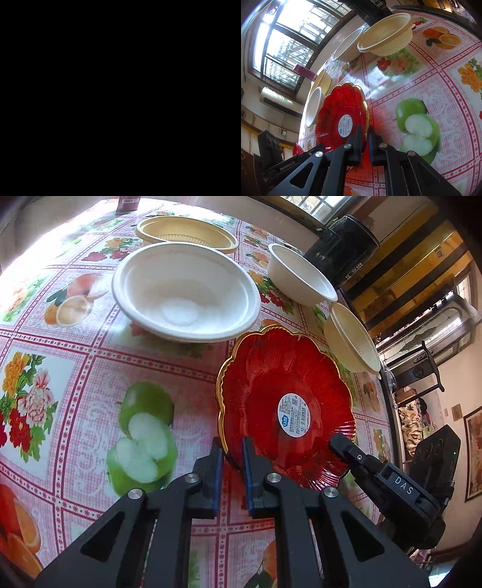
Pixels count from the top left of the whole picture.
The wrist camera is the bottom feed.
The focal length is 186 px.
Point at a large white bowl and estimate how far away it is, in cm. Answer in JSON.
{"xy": [184, 291], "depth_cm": 17.4}
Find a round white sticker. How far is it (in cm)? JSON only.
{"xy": [293, 414], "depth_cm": 17.3}
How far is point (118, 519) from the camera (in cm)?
5.0
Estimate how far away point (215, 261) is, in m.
0.16
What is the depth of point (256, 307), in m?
0.15
